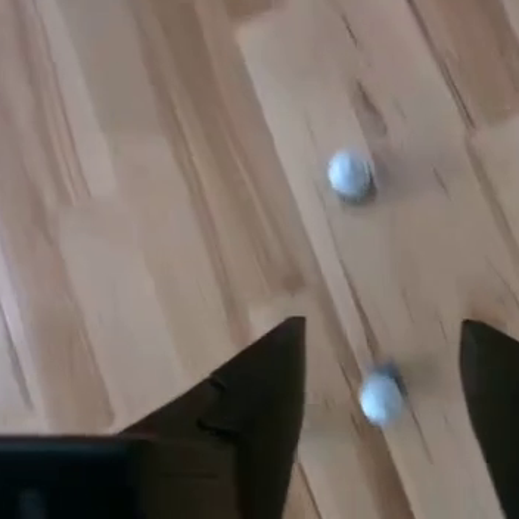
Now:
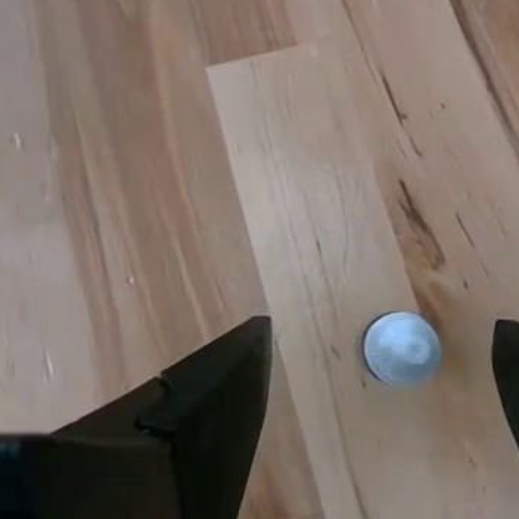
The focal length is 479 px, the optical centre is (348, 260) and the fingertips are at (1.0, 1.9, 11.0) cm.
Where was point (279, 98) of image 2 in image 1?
[279, 41]
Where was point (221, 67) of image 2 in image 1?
[243, 29]
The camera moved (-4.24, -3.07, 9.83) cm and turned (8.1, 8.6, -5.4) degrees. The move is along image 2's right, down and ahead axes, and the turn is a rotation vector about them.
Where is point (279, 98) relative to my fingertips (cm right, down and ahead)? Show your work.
Match in image 1: (279, 41)
Lens distortion: small
Without the rotation = (279, 41) rotated by (-8.1, -8.6, 5.4) degrees = (227, 105)
Disparity in x = 227 - 279 = -52 px
Pixels from centre = 227 - 348 = -121 px
Depth = (focal length × move right - pixels from centre × move ahead) / disparity = (479 × (-4.24) - (-121) × 9.83) / (-52) = (-2030.96 - (-1189.43)) / (-52) = -841.53 / (-52) = 16.2 cm
Right of the camera = (x - centre x) × depth / focal length = (279 - 348) × 16.2 / 479 = -2.3 cm
Down from the camera = (y - centre y) × depth / focal length = (98 - 260) × 16.2 / 479 = -5.5 cm
Offset = (right, down, depth) - fingertips = (-2.3, -5.5, 16.2) - (1.0, 1.9, 11.0) = (-3.3, -7.4, 5.2) cm
Between the fingers? no
